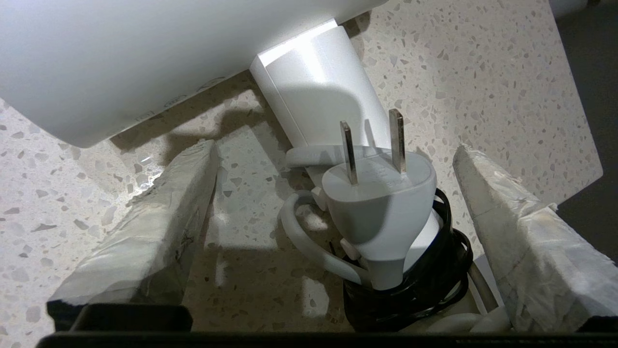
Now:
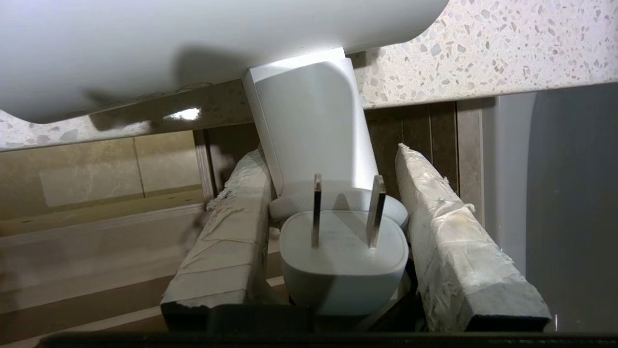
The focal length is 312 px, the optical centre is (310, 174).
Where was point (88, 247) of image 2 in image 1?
out of view
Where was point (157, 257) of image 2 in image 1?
out of view
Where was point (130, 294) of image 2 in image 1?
out of view
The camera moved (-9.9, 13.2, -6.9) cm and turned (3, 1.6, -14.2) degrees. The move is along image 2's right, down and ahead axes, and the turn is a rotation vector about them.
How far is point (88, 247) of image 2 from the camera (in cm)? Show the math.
Same point in image 1: out of view, so can't triangulate
Estimated depth: about 61.2 cm
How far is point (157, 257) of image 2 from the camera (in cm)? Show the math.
Same point in image 1: out of view, so can't triangulate
Estimated depth: about 65.5 cm
